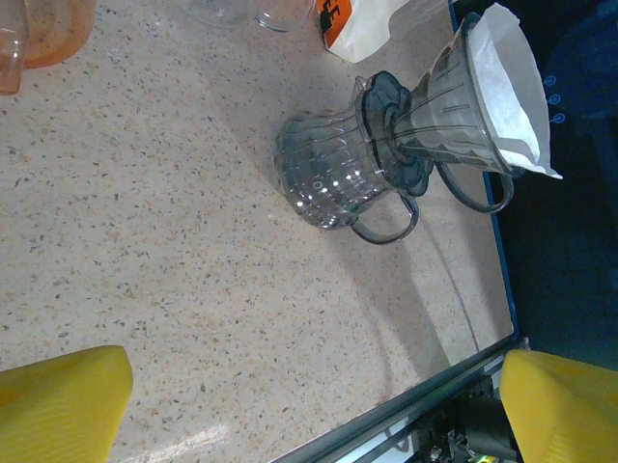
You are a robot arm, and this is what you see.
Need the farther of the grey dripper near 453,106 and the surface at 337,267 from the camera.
The surface at 337,267 is the more distant one.
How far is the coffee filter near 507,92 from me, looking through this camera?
I'd estimate 19.2 centimetres.
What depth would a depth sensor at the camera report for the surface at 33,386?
Around 6.9 centimetres.
